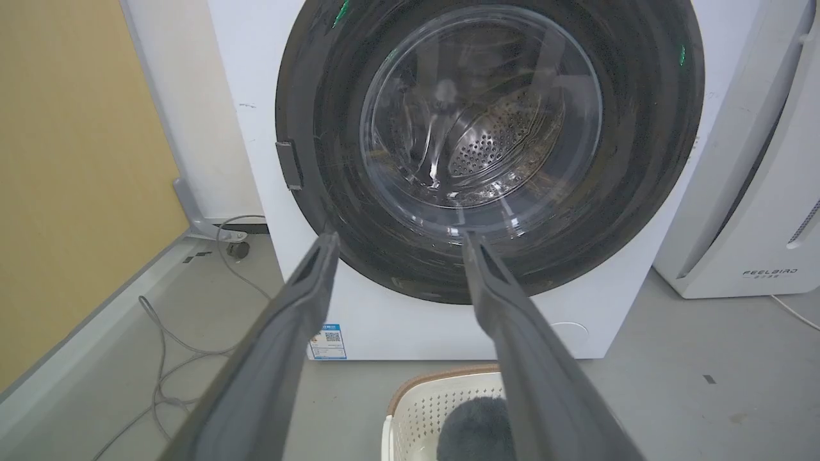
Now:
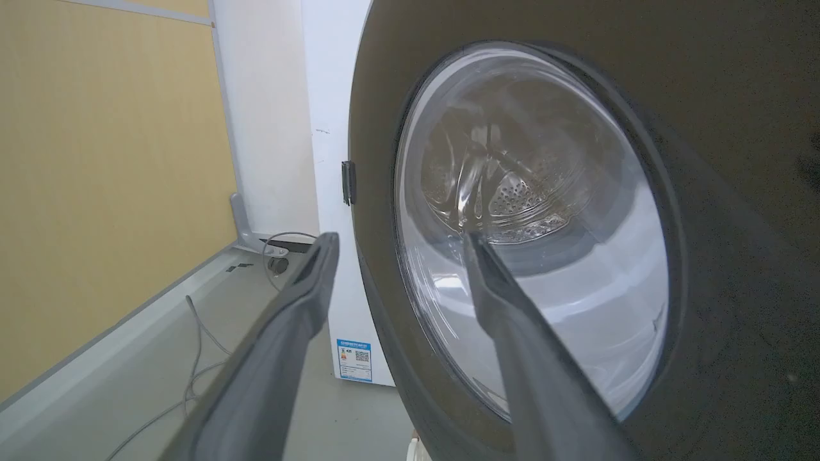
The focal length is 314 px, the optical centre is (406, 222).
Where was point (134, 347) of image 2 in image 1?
[92, 356]
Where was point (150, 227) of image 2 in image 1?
[83, 228]
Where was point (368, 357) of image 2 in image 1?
[338, 337]
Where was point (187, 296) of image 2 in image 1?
[141, 296]
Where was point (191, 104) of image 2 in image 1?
[106, 83]
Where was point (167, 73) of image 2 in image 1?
[70, 51]
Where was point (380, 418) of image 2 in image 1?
[358, 393]
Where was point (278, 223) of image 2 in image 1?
[232, 206]
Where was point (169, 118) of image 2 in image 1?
[82, 103]
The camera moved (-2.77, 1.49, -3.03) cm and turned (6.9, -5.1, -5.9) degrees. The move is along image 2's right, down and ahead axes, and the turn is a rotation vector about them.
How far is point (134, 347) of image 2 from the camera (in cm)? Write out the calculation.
In image 1: (92, 356)
Lens distortion: too large to triangulate
Estimated depth ≈ 76.3 cm
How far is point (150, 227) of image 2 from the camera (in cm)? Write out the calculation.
In image 1: (83, 228)
Lens distortion: too large to triangulate
Estimated depth ≈ 79.1 cm
